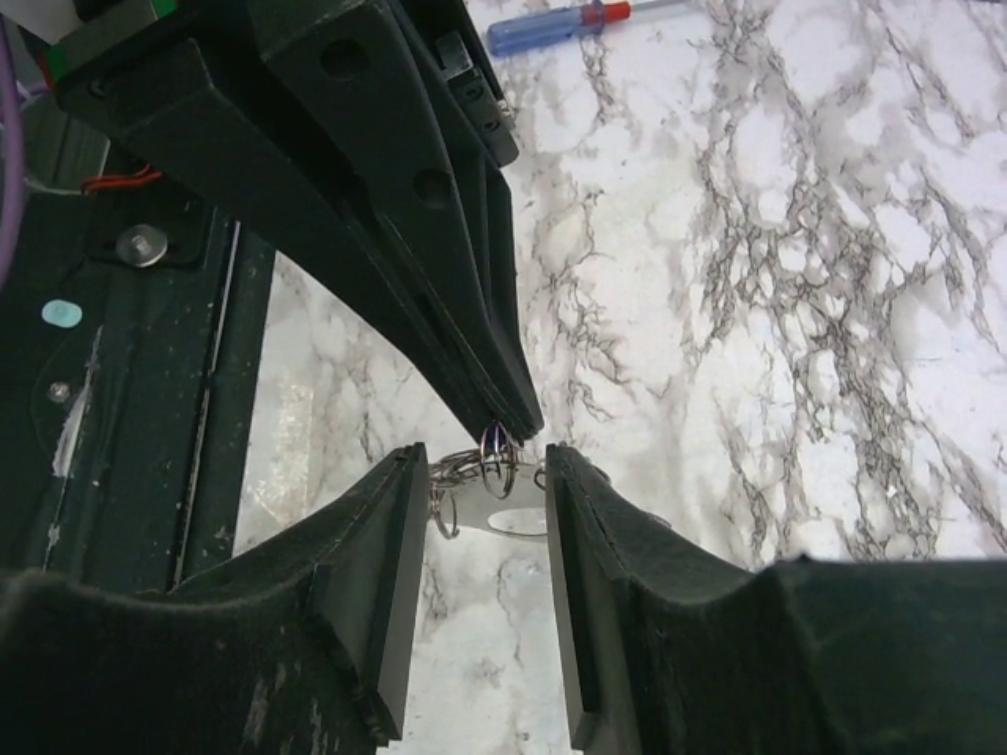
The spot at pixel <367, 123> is 26.7 centimeters above the table.
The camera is 36.0 centimeters above the table.
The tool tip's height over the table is 21.3 centimeters.
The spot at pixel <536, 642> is 0.0 centimeters above the table.
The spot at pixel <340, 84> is 27.5 centimeters above the table.
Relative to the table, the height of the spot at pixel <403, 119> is 26.7 centimeters.
